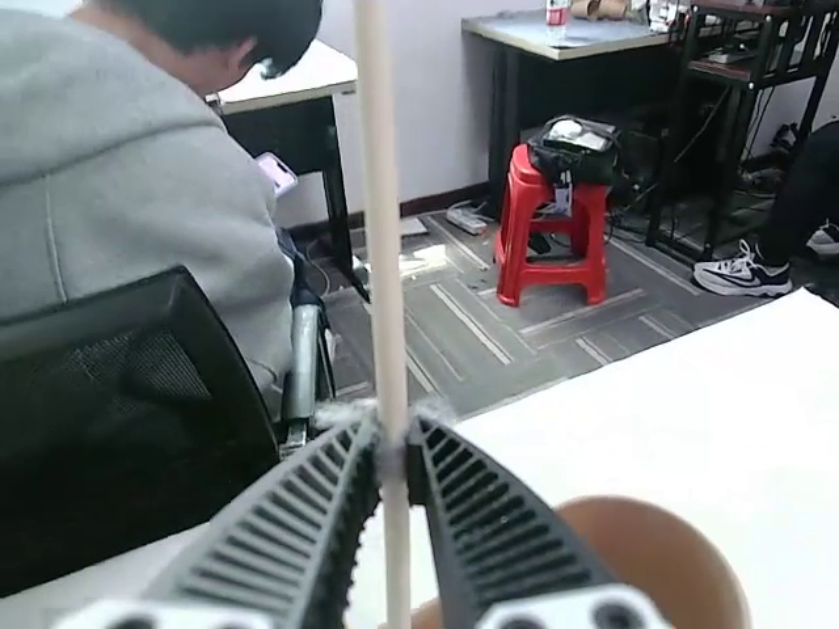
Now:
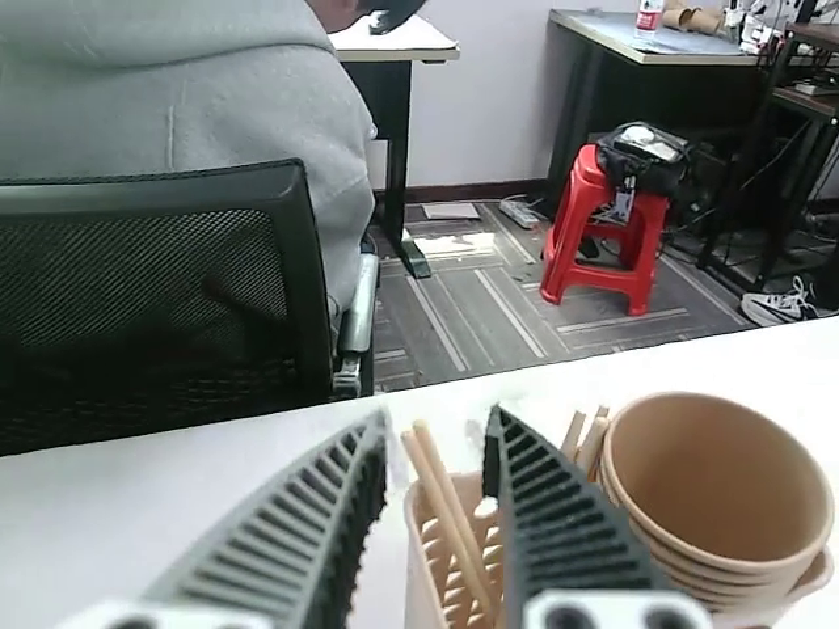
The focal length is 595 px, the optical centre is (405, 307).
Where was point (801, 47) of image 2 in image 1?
[708, 18]
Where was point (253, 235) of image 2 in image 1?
[153, 345]
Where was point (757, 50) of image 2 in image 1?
[666, 28]
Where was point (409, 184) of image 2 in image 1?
[351, 210]
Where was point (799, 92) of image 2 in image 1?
[713, 62]
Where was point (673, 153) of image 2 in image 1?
[602, 142]
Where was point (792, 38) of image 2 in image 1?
[697, 12]
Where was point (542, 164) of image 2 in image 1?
[480, 168]
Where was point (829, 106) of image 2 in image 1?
[744, 72]
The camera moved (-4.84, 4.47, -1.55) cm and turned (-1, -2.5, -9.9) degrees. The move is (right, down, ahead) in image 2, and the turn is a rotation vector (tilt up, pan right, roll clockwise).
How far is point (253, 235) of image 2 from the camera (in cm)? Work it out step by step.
In image 1: (153, 345)
Lens distortion: small
Corrected for the turn = (153, 345) rotated by (1, 2.5, 9.9) degrees = (181, 293)
Shift in x = 181 - 253 = -72 px
Pixels from centre = 181 - 405 = -224 px
Depth = (focal length × move right - pixels from centre × move ahead) / shift = (595 × (-4.84) - (-224) × (-1.55)) / (-72) = (-2879.8 - 347.2) / (-72) = -3227 / (-72) = 44.8 cm
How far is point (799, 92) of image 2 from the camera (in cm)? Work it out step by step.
In image 1: (713, 62)
Lens distortion: small
Corrected for the turn = (713, 62) rotated by (1, 2.5, 9.9) degrees = (789, 104)
Shift in y = 104 - 92 = 12 px
Pixels from centre = 104 - 307 = -203 px
Depth = (focal length × move down - pixels from centre × move ahead) / shift = (595 × 4.47 - (-203) × (-1.55)) / 12 = (2659.65 - 314.65) / 12 = 2345 / 12 = 195.4 cm
